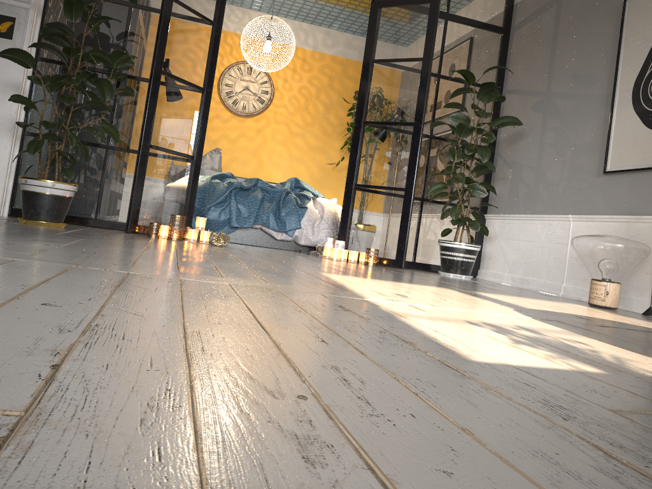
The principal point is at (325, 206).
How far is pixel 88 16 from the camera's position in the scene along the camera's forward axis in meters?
3.91

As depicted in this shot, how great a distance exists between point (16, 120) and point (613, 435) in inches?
174

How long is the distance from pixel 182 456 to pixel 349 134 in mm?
7358

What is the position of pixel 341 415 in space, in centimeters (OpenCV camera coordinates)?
(2, 24, 65)

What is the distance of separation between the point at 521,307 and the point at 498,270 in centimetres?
250

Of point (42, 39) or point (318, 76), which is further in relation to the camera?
point (318, 76)

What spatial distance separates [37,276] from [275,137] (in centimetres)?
617

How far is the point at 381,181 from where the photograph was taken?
4781 mm

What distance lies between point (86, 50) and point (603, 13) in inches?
154

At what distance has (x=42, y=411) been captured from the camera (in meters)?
0.54

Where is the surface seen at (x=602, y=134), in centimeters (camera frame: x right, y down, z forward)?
(195, -50, 398)

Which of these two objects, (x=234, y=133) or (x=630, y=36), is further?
(x=234, y=133)

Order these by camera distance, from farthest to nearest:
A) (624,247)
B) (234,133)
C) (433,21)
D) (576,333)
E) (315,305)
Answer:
(234,133)
(433,21)
(624,247)
(576,333)
(315,305)

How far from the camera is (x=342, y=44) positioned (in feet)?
25.3

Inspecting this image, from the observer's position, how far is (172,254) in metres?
2.78

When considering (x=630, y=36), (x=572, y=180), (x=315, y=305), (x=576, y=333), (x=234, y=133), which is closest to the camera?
(x=315, y=305)

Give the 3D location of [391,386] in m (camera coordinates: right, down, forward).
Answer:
(0.10, 0.26, 0.82)

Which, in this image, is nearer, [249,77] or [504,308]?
[504,308]

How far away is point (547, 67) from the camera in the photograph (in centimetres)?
471

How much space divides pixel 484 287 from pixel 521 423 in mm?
3213

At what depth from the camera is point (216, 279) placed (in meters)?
1.92

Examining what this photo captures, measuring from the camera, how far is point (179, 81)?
4308mm

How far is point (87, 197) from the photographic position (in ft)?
14.3
